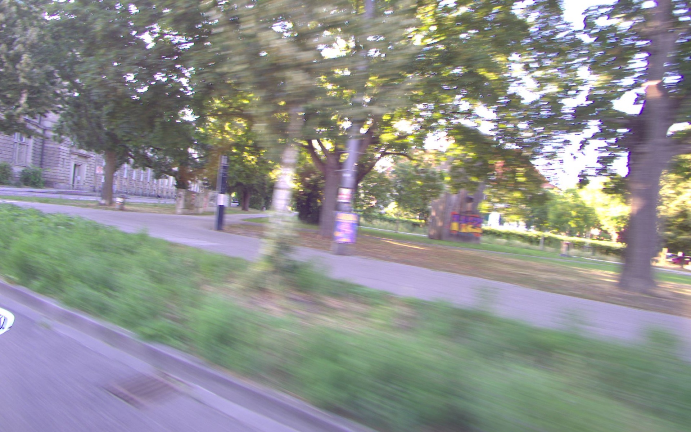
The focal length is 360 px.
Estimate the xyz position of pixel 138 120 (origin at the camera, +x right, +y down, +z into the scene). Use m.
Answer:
(-7.22, -3.51, 12.32)

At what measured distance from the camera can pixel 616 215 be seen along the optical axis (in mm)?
55339

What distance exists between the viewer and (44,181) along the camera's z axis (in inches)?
1624

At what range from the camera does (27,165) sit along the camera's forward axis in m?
38.5

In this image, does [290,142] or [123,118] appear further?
[123,118]

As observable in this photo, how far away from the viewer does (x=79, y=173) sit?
46102 millimetres

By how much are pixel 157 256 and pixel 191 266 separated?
2.04ft

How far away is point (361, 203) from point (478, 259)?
1480 centimetres

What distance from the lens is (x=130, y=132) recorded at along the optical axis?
39.9 feet

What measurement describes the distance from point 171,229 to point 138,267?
7.91m

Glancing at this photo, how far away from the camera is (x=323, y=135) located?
5761mm

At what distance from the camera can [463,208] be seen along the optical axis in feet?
88.0

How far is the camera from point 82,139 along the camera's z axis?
727 inches

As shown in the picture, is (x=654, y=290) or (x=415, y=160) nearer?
(x=654, y=290)

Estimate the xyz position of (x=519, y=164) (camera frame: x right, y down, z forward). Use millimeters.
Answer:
(6982, -2394, 14425)

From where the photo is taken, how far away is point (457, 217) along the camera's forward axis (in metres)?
26.8

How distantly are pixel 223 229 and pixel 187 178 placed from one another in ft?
66.4

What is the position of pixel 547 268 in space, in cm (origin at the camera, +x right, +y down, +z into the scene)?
(782, 161, 1385)

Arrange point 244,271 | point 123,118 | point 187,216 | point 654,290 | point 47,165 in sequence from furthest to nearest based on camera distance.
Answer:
point 47,165 > point 187,216 > point 123,118 > point 654,290 > point 244,271

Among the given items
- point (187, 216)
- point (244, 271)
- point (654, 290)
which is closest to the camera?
point (244, 271)

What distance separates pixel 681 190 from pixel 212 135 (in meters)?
34.4

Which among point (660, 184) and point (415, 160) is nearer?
point (660, 184)

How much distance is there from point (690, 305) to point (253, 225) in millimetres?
17451
